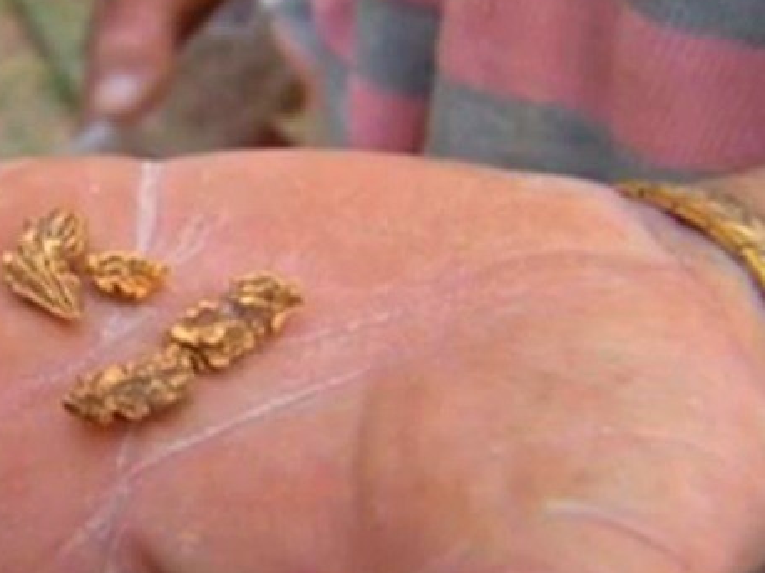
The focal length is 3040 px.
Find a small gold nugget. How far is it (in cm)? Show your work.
Pixel: (235, 320)
Edge pixels: (186, 351), (297, 287)
Size in pixels = √((297 - 186)² + (351 - 287)²) = 128 px
Physical size ≈ 1.5 cm
Distance = focal length × physical size / size in pixels = 3040 × 1.5 / 128 = 35.6 cm
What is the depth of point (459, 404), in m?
0.335
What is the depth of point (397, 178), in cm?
36.9
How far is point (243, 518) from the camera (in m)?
0.339
